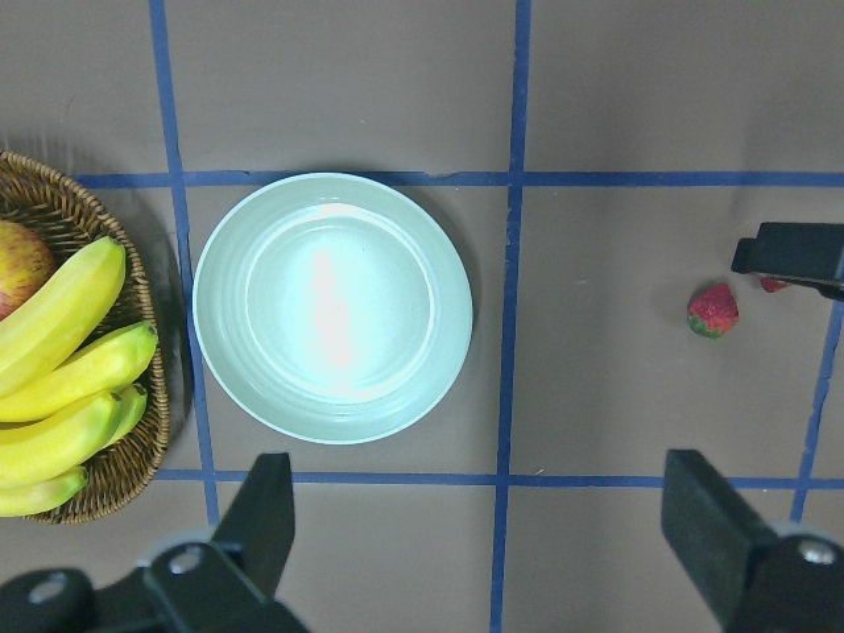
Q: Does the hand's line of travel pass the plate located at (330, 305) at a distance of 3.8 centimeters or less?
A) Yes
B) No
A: B) No
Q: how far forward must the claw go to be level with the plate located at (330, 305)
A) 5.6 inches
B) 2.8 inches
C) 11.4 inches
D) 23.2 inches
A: C) 11.4 inches
